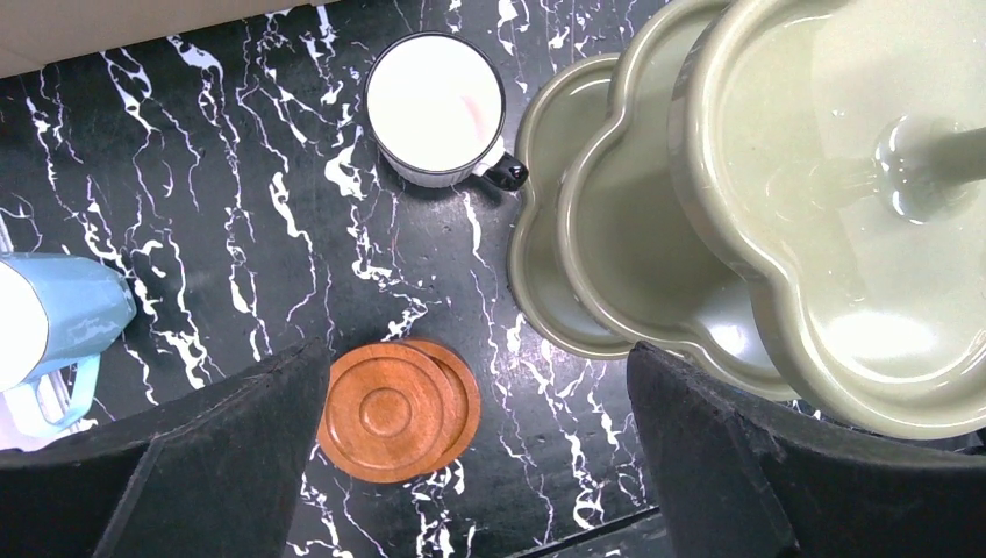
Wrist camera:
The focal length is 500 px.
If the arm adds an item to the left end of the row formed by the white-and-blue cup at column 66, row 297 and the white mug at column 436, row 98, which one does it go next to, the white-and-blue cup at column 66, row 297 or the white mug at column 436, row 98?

the white-and-blue cup

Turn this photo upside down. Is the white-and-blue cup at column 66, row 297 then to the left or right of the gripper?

right

